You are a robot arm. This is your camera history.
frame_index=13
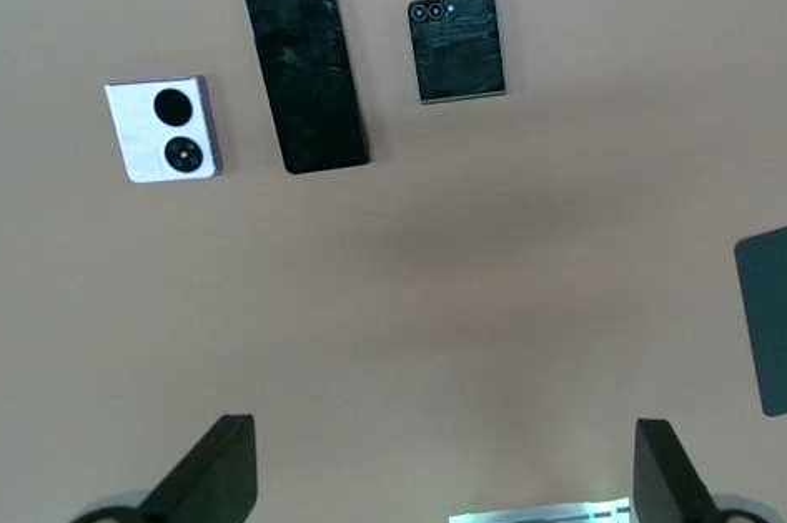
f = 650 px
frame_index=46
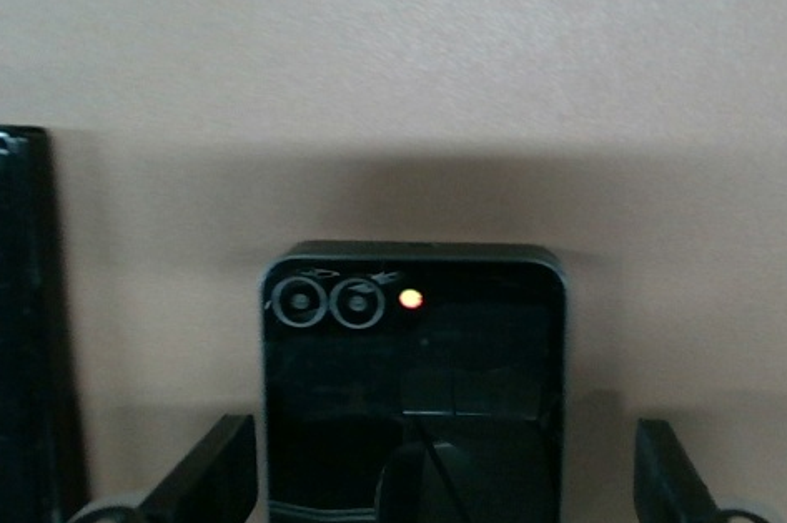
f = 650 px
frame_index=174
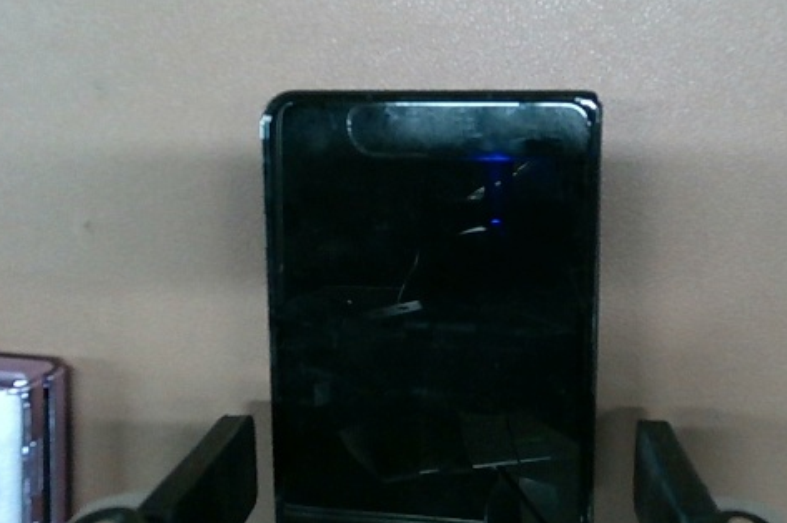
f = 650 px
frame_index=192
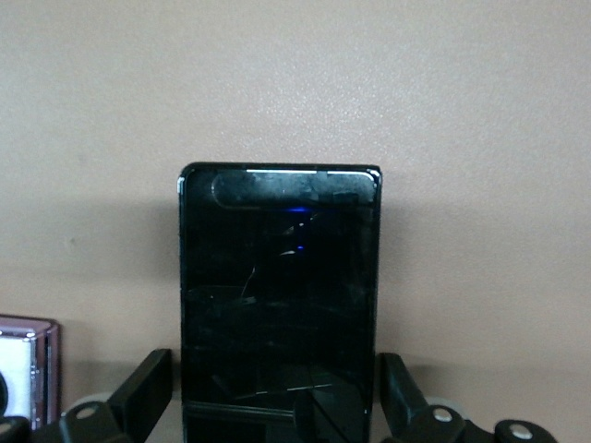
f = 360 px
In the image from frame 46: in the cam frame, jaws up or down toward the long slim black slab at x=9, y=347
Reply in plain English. Shift up, then it points at the long slim black slab at x=9, y=347.
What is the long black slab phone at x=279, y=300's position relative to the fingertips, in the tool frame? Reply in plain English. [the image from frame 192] To get to the long black slab phone at x=279, y=300: 0.1 inches right, 1.5 inches up and 1.4 inches back.
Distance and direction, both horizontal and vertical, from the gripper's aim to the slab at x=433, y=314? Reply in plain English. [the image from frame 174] I'd say 0.0 inches left and 1.5 inches up.
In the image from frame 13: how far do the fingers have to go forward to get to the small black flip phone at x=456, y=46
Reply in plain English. Close to 14.7 inches.
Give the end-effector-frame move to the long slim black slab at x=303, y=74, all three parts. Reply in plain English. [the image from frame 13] 5.5 inches left, 4.9 inches up and 14.7 inches forward to get there.
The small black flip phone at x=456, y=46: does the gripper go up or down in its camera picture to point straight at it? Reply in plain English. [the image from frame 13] Up from the camera's view.
